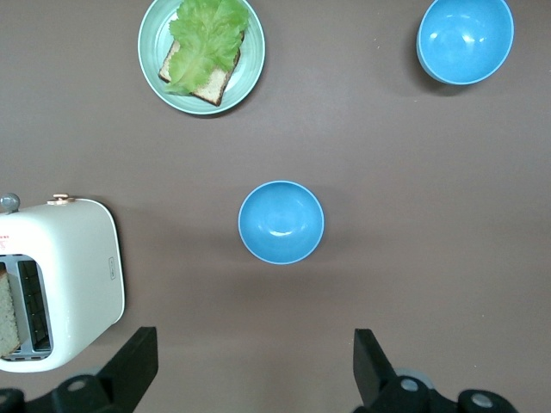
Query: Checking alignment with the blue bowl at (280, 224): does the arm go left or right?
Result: right
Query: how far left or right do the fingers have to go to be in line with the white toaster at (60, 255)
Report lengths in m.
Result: left by 0.274 m
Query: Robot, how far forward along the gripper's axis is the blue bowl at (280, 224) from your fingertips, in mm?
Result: about 400 mm
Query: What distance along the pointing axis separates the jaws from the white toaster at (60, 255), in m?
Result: about 0.265 m
